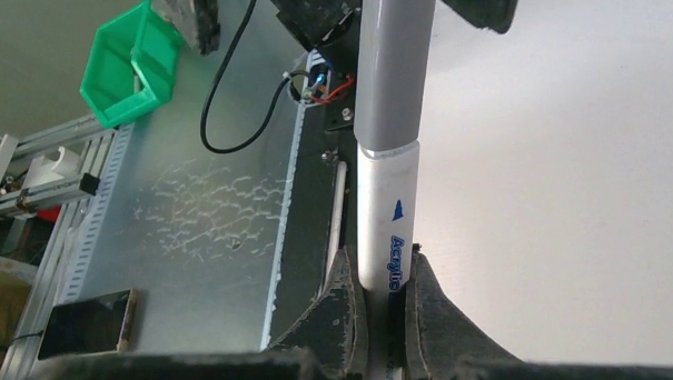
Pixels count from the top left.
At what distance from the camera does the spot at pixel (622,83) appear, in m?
It's roughly 0.408 m from the lens.
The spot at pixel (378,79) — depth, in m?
The spot at pixel (378,79) sits about 0.082 m away.
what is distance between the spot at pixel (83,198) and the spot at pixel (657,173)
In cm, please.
I get 78.3 cm.
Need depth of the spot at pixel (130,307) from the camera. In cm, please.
Roughly 60.7 cm.
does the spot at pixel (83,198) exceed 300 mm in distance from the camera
Yes.
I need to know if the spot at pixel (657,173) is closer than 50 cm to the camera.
Yes.
